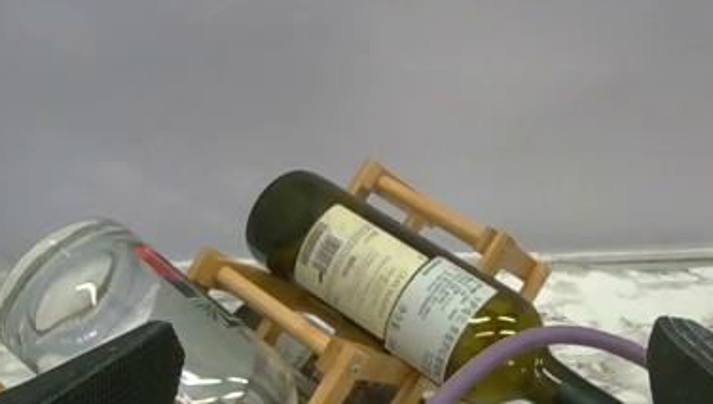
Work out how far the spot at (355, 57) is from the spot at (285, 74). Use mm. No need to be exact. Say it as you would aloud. sixty-six millimetres
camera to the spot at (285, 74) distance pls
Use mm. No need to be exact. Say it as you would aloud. seven hundred seventy-five millimetres
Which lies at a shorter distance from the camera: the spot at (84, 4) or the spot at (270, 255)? the spot at (270, 255)
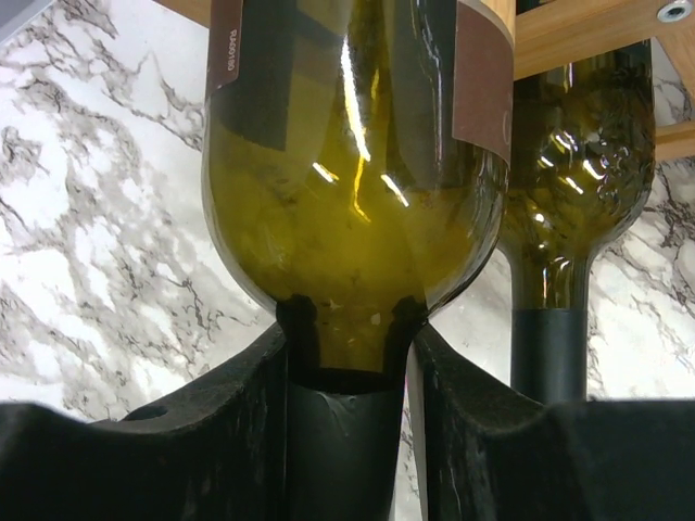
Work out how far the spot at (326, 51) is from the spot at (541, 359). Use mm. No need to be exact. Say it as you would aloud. one hundred twenty-nine millimetres
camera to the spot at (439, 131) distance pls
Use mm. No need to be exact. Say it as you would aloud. one hundred six millimetres
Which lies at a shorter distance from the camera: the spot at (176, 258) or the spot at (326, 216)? the spot at (326, 216)
